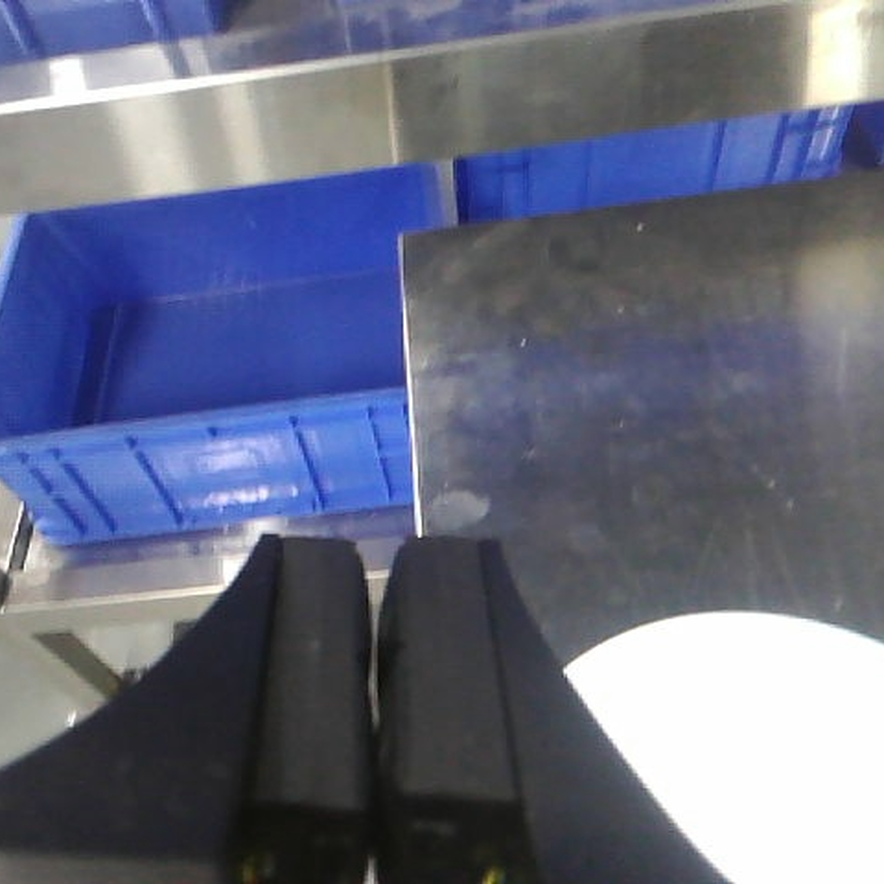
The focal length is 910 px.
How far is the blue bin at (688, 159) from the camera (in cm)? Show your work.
True size ~ 38.9 cm
Endpoints: (458, 191), (841, 139)
Size in the image = sqrt((841 - 458)**2 + (191 - 139)**2) = 387 px
Distance from the camera = focal length * true size / size in the image = 910 * 38.9 / 387 = 91.5 cm
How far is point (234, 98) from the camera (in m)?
0.419
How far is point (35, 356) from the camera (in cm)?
93.0
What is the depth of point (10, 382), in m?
0.875
